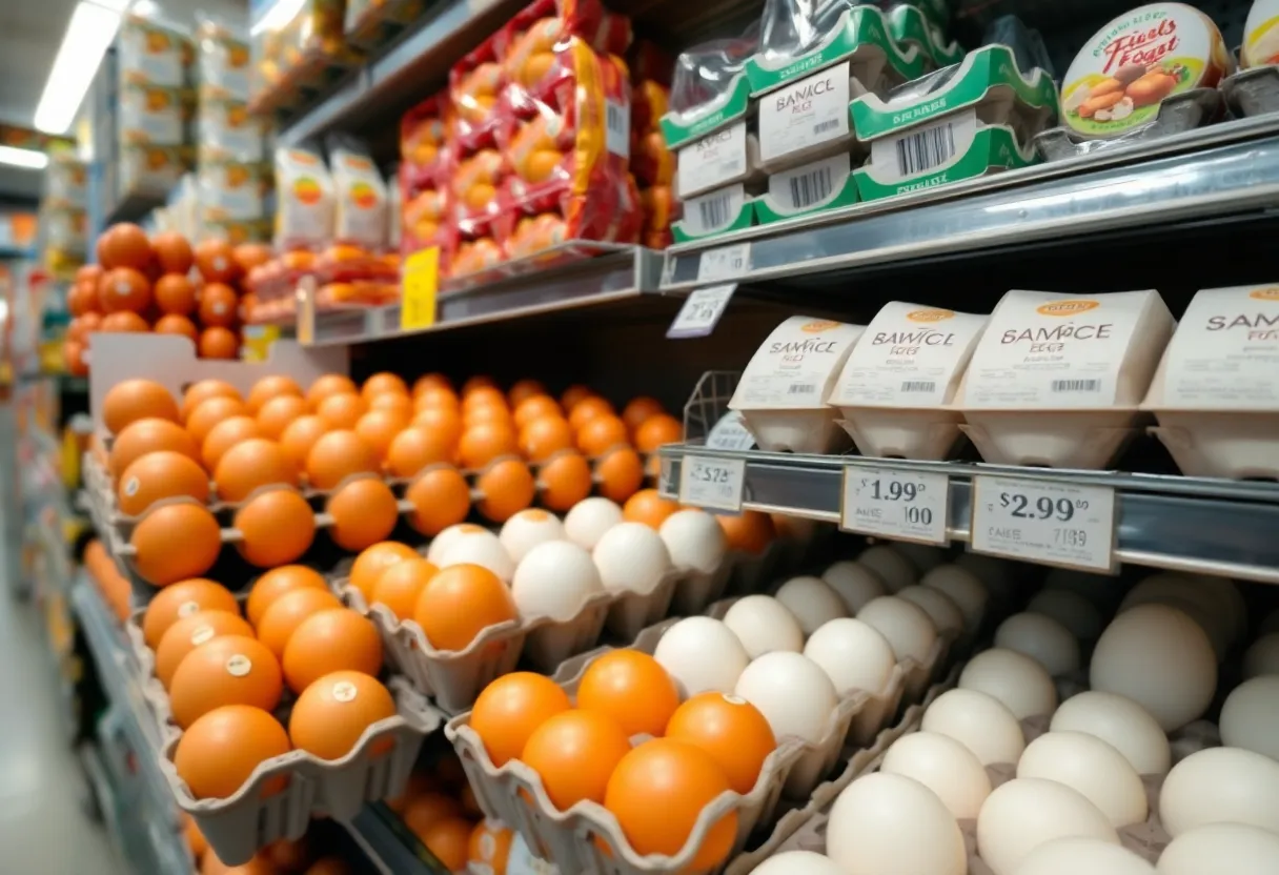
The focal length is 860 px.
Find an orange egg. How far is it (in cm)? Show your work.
Location: (228, 750)
Opposite edges: (179, 776), (278, 723)
Size in pixels = √((278 - 179)² + (776 - 723)²) = 112 px
Real size ≈ 5.0 cm
Distance from the camera = focal length · real size / size in pixels = 860 · 5.0 / 112 = 38.4 cm
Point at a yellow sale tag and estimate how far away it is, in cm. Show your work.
Location: (420, 289)
Opposite edges: (412, 330), (426, 249)
Size in pixels = √((426 - 412)² + (330 - 249)²) = 82 px
Real size ≈ 6.6 cm
Distance from the camera = focal length · real size / size in pixels = 860 · 6.6 / 82 = 69.2 cm
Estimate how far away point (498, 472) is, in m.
0.614
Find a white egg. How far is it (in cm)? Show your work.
Location: (1089, 773)
Opposite edges: (1031, 743), (1149, 810)
Size in pixels = √((1149 - 1031)² + (810 - 743)²) = 136 px
Real size ≈ 5.2 cm
Distance from the camera = focal length · real size / size in pixels = 860 · 5.2 / 136 = 32.9 cm
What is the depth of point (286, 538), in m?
0.548
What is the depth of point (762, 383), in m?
0.391
